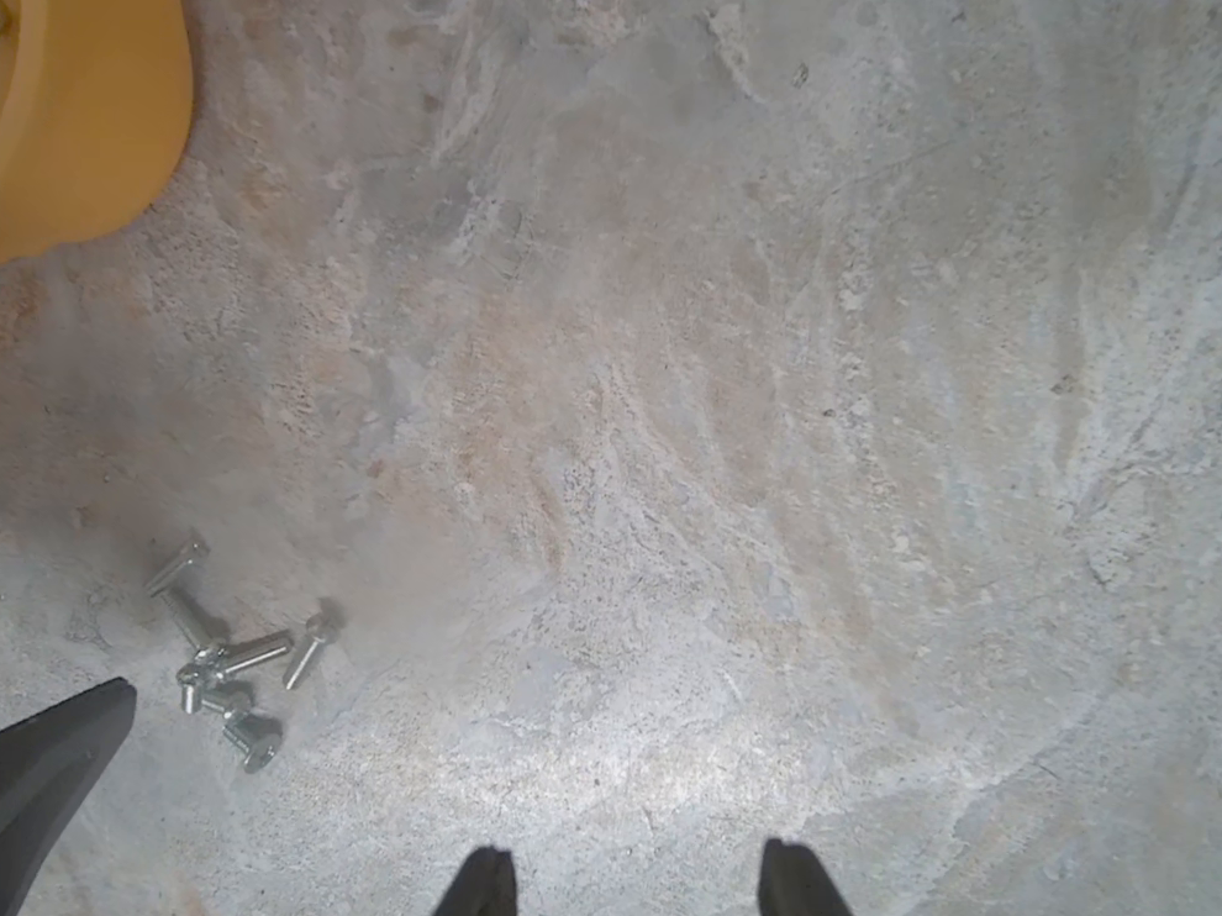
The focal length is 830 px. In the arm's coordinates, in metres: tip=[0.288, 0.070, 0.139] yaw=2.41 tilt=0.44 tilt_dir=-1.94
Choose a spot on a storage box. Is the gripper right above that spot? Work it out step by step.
Storage box: at (91, 9)
Spot straight below the gripper: (723, 582)
Error right in the image ≈ -0.135 m
Error up in the image ≈ 0.126 m
Image right, in the arm's axes = (cos(yaw), sin(yaw)) = (cos(2.41), sin(2.41)) = (-0.744, 0.668)
Image up, in the arm's axes = (-sin(yaw), cos(yaw)) = (-0.668, -0.744)
Move = error right × image right + error up × image up = -0.135 × (-0.744, 0.668) + 0.126 × (-0.668, -0.744) = (0.016, -0.184) m
Target = tip + move = (0.288, 0.070) + (0.016, -0.184) = (0.304, -0.114) m
Length of the move = √(0.016² + (-0.184)²) = 0.185 m
Lined up (within 0.02 m)? 0.185 ≥ 0.02, so no
